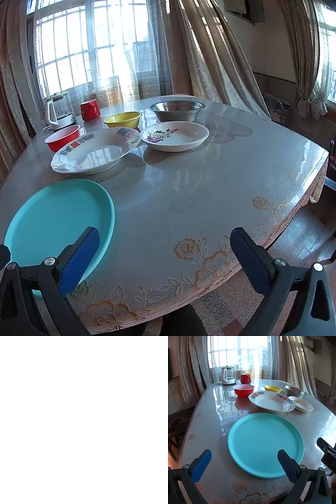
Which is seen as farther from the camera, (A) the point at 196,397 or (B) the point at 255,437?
(A) the point at 196,397

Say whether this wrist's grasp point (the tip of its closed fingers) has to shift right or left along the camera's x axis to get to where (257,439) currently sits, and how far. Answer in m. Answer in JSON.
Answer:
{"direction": "right", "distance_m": 0.027}

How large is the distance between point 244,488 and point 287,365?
136.8 centimetres

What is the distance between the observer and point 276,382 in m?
0.770

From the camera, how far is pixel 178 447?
2.790ft

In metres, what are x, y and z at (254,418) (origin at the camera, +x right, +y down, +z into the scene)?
(0.007, -0.003, 0.247)

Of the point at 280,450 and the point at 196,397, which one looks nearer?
the point at 280,450

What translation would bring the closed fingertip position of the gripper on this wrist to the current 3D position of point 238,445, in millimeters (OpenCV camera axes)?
(-19, 13, 46)

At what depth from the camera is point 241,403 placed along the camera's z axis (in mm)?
338

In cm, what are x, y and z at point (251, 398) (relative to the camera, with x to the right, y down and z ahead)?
(-0.1, -8.8, 31.2)

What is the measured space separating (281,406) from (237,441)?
0.830 ft

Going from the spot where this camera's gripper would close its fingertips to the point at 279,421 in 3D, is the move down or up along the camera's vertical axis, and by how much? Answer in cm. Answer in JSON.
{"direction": "up", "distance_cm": 4.3}

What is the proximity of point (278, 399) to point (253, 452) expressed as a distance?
0.938 ft

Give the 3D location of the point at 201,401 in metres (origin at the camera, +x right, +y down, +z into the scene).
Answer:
(-0.278, -0.108, 0.369)

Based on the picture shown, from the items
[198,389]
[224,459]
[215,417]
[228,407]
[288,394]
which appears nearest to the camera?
[224,459]

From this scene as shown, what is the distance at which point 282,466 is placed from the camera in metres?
0.088

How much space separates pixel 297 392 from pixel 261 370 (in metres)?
0.821

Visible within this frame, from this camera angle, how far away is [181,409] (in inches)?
38.06

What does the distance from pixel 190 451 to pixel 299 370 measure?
55.49 inches

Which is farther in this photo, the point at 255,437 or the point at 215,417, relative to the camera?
the point at 215,417

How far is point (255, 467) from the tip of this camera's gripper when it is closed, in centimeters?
5.3

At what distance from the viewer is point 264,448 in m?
0.173

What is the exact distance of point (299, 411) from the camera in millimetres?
322

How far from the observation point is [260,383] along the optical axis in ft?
2.169

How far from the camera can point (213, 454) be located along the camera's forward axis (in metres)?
0.152

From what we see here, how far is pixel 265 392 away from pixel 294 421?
0.202 m

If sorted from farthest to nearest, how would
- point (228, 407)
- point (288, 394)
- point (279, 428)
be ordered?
point (288, 394) → point (228, 407) → point (279, 428)
